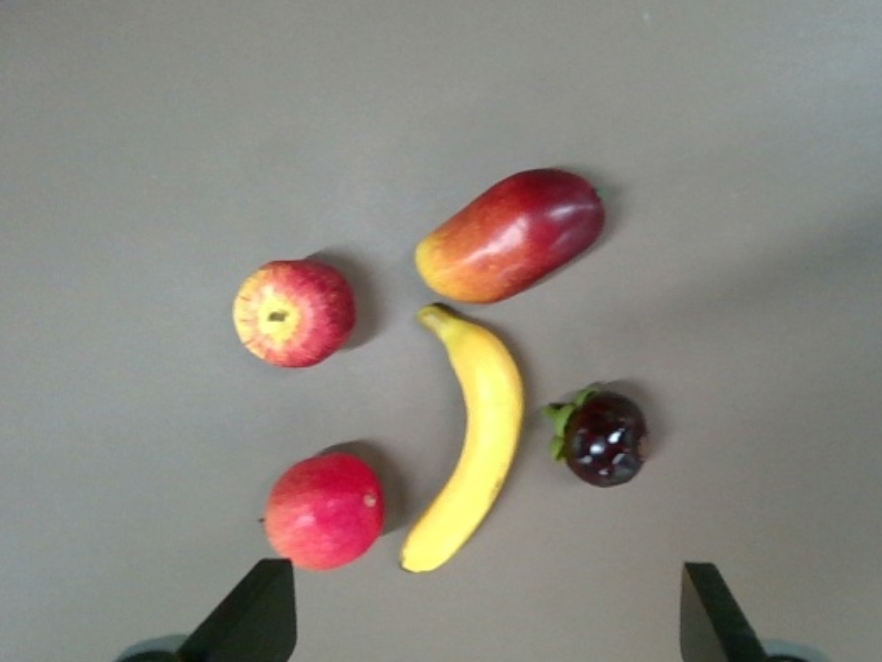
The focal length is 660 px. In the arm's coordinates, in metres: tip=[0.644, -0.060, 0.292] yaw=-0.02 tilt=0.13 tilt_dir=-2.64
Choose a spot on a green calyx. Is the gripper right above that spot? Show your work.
Green calyx: at (562, 419)
Spot straight below the gripper: (562, 370)
Gap right in the image: about 0.003 m
Gap up in the image: about -0.027 m
Image right, in the arm's axes = (cos(yaw), sin(yaw)) = (cos(-0.02), sin(-0.02)) = (1.000, -0.020)
Image up, in the arm's axes = (-sin(yaw), cos(yaw)) = (0.020, 1.000)
Move = gap right * image right + gap up * image up = 0.003 * (1.000, -0.020) + (-0.027) * (0.020, 1.000) = (0.002, -0.027) m
Target = tip + move = (0.644, -0.060) + (0.002, -0.027) = (0.646, -0.087) m
Distance to move = sqrt(0.002^2 + (-0.027)^2) = 0.027 m
Lined up (within 0.02 m)? 0.027 >= 0.02, so no
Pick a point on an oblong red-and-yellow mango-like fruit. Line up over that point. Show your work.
Oblong red-and-yellow mango-like fruit: at (510, 234)
Spot straight below the gripper: (562, 370)
Gap right in the image: about -0.025 m
Gap up in the image: about 0.093 m
Image right, in the arm's axes = (cos(yaw), sin(yaw)) = (cos(-0.02), sin(-0.02)) = (1.000, -0.020)
Image up, in the arm's axes = (-sin(yaw), cos(yaw)) = (0.020, 1.000)
Move = gap right * image right + gap up * image up = -0.025 * (1.000, -0.020) + 0.093 * (0.020, 1.000) = (-0.023, 0.093) m
Target = tip + move = (0.644, -0.060) + (-0.023, 0.093) = (0.621, 0.033) m
Distance to move = sqrt((-0.023)^2 + 0.093^2) = 0.096 m
Lined up already (within 0.02 m)? 0.096 >= 0.02, so no
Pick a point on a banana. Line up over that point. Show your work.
Banana: at (469, 444)
Spot straight below the gripper: (562, 370)
Gap right in the image: about -0.060 m
Gap up in the image: about -0.044 m
Image right, in the arm's axes = (cos(yaw), sin(yaw)) = (cos(-0.02), sin(-0.02)) = (1.000, -0.020)
Image up, in the arm's axes = (-sin(yaw), cos(yaw)) = (0.020, 1.000)
Move = gap right * image right + gap up * image up = -0.060 * (1.000, -0.020) + (-0.044) * (0.020, 1.000) = (-0.061, -0.043) m
Target = tip + move = (0.644, -0.060) + (-0.061, -0.043) = (0.583, -0.103) m
Distance to move = sqrt((-0.061)^2 + (-0.043)^2) = 0.075 m
Lined up already (within 0.02 m)? 0.075 >= 0.02, so no
